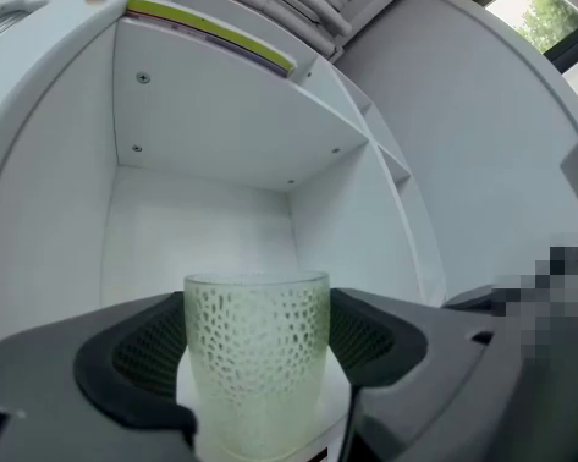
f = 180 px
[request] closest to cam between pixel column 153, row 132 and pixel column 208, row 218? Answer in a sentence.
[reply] In this photo, of pixel column 153, row 132 and pixel column 208, row 218, the one closer to the camera is pixel column 153, row 132.
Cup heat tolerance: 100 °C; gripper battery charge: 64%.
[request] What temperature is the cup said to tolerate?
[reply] 100 °C
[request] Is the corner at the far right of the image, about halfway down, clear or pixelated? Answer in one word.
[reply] Pixelated
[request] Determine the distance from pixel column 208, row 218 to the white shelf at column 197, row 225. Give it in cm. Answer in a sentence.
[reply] The estimated distance from the white shelf at column 197, row 225 to pixel column 208, row 218 is 2.6 cm.
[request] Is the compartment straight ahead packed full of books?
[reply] No, it looks empty.
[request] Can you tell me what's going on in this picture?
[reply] A dark gripper is holding a pale green, translucent cup with a dimpled pattern in front of a white shelving unit. The compartment behind it is empty, with a few screws visible in its panels. Something with a yellow-green edge lies on top of the unit, and some greenery shows at the top right.
